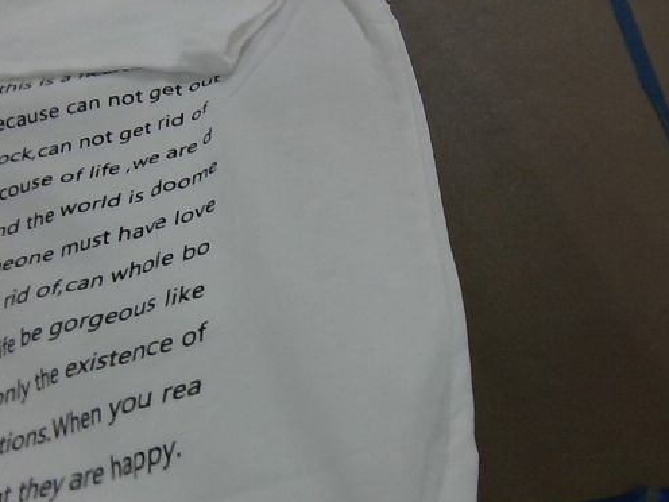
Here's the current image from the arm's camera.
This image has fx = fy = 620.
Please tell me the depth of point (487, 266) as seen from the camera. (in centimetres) It's roughly 30.4 centimetres from the lens.
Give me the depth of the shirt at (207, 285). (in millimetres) The shirt at (207, 285) sits about 281 millimetres away.
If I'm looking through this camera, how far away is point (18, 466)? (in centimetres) I'd estimate 26.2 centimetres.
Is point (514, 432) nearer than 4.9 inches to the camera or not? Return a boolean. false
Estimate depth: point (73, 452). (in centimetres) I'd say 26.1 centimetres.
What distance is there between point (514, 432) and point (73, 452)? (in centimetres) About 18.9 centimetres apart.
